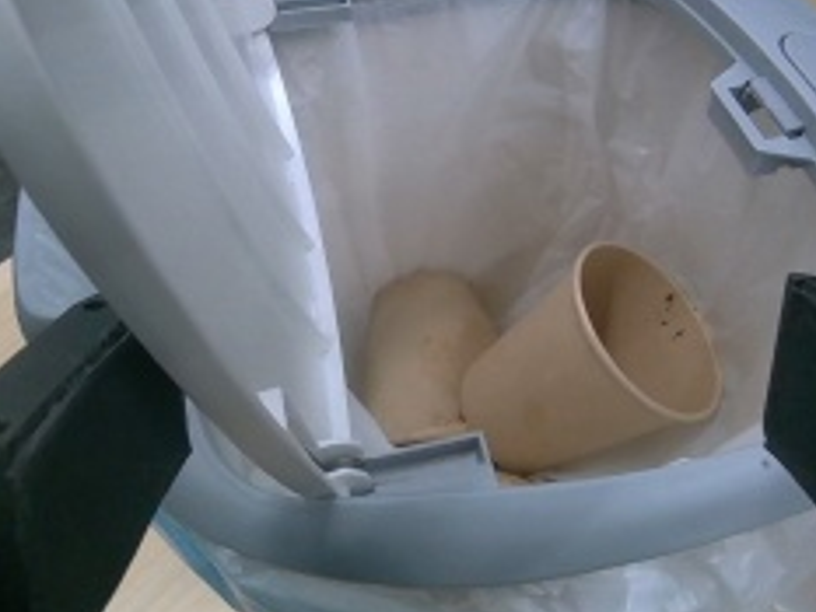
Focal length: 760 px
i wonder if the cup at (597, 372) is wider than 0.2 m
No.
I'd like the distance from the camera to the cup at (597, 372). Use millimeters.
The estimated depth of the cup at (597, 372) from the camera is 265 mm.
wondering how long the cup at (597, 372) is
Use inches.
The span of the cup at (597, 372) along its longest direction is 3.9 in.
